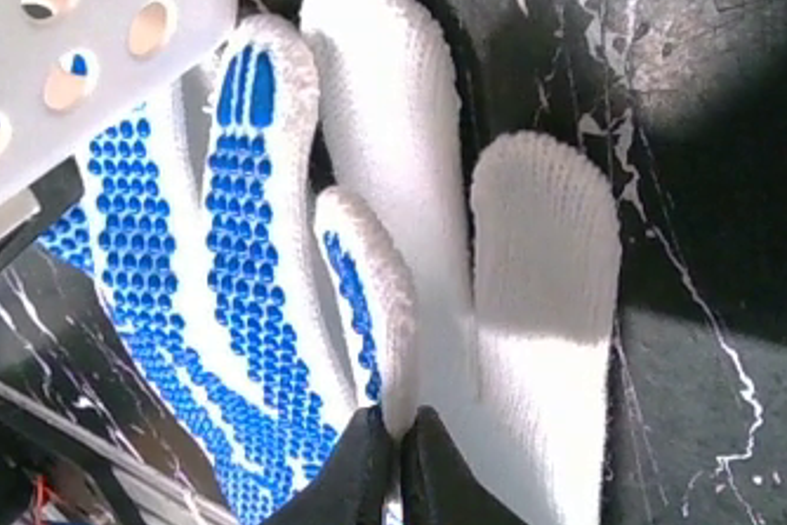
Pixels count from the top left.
[request] Guess how far the glove @ column 213, row 283 is from the lens.
A) 0.182 m B) 0.280 m
[reply] A
[request] Should you shift left or right to be lined up with the glove @ column 213, row 283?
A) left B) right
[reply] A
